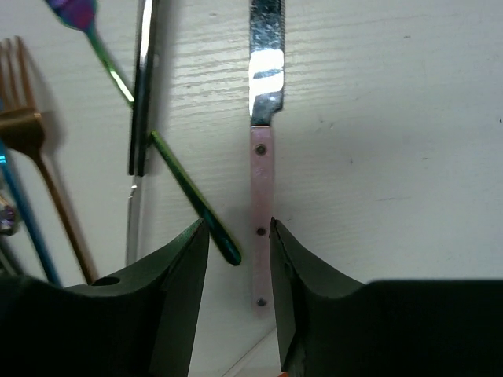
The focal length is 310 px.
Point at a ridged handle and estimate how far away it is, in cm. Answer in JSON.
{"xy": [261, 140], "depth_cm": 16.7}
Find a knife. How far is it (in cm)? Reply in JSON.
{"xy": [266, 71], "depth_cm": 16.0}
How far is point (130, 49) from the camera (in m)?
0.159
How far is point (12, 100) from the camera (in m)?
0.155
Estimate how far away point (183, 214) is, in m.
0.180
